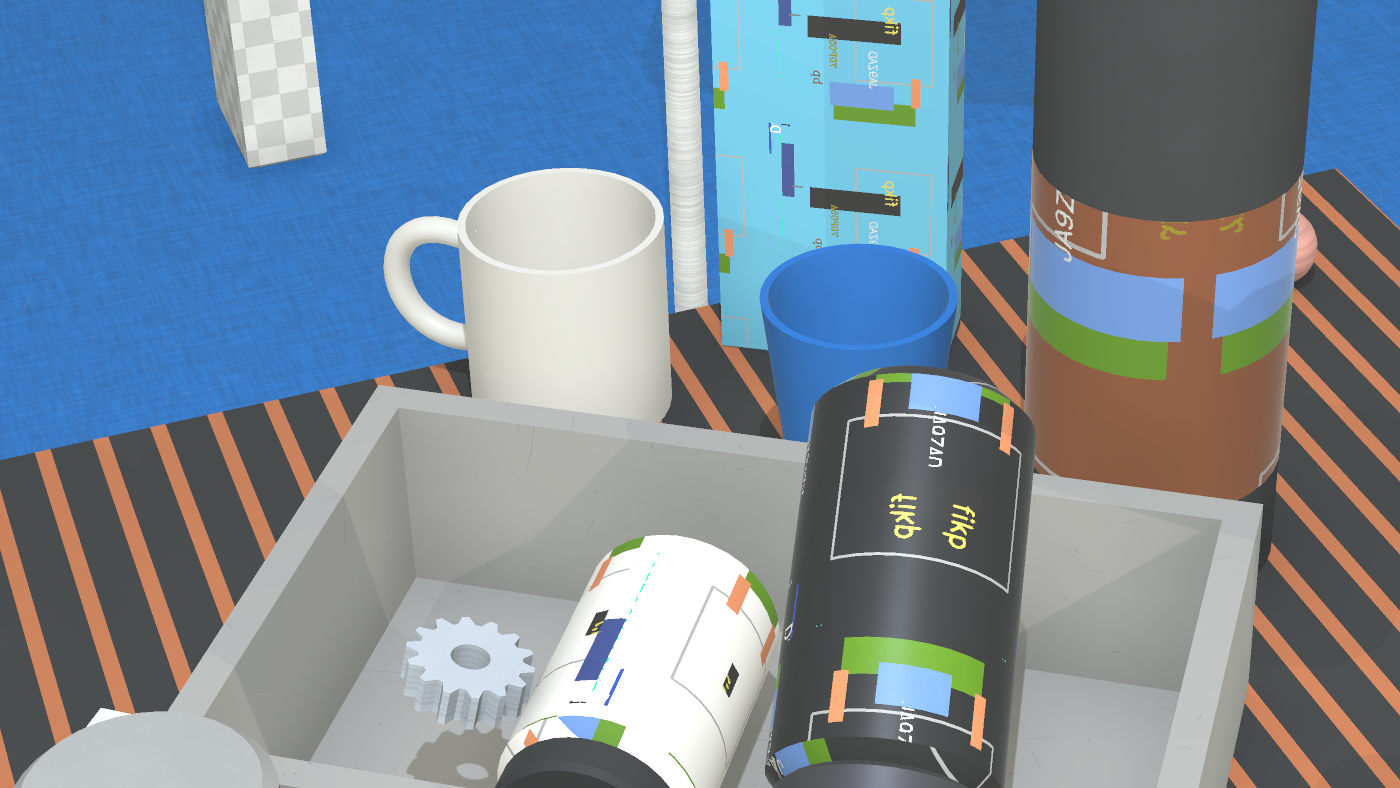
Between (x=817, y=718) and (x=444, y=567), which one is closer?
(x=817, y=718)

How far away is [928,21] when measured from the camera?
1126mm

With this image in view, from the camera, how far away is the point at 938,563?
896 mm

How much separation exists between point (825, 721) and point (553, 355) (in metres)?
0.30

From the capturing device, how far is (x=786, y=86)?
3.792 ft

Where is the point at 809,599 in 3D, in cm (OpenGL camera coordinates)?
(3.1, -5.9, -90.4)

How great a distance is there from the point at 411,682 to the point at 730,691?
9.9cm

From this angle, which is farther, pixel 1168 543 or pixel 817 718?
pixel 1168 543

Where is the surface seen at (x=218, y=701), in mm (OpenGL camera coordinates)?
(-144, -92, -944)

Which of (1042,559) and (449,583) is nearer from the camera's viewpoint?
(1042,559)

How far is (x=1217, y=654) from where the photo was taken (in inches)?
37.09

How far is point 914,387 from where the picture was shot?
0.92 metres

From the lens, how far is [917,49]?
1.13 metres

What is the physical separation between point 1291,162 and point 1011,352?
0.23 m

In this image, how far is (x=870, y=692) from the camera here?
0.88 m

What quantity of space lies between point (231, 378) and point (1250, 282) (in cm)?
171.5

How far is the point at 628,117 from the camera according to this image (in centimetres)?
298.0

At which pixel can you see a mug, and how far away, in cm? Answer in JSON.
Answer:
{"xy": [553, 315], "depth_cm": 113.6}
